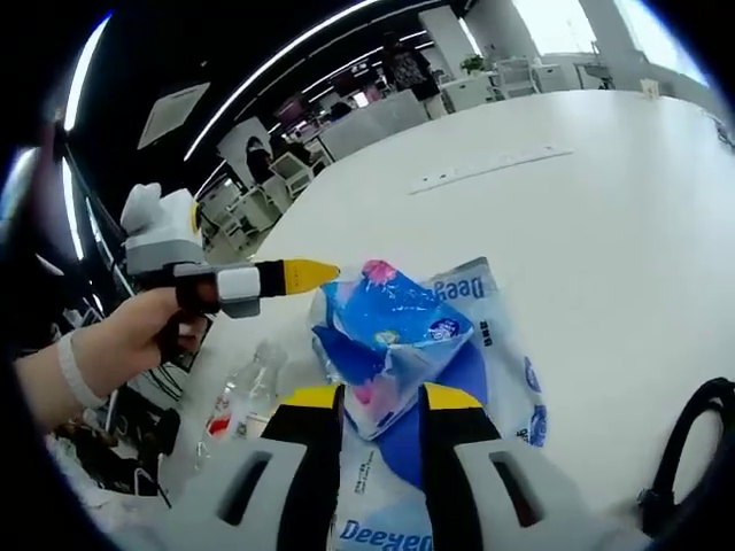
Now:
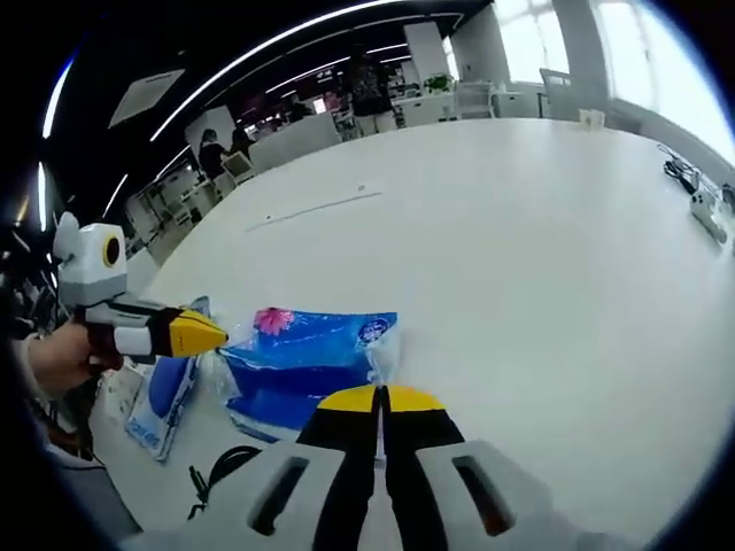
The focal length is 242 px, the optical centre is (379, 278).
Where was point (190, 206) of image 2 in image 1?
[238, 215]
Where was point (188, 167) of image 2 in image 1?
[228, 181]
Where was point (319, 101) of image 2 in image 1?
[360, 95]
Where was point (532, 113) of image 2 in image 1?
[573, 84]
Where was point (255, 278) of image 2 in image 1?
[520, 234]
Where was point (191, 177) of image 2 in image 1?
[232, 191]
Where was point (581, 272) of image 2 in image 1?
out of view
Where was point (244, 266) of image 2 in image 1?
[473, 225]
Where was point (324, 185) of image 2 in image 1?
[485, 146]
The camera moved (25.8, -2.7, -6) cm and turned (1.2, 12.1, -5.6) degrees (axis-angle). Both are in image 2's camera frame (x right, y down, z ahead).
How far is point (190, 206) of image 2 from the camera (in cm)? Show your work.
Same point in image 1: (238, 215)
Lens distortion: too large to triangulate
Estimated depth ≈ 331.8 cm
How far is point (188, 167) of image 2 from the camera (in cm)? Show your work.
Same point in image 1: (228, 181)
Lens distortion: too large to triangulate
Estimated depth ≈ 348.6 cm
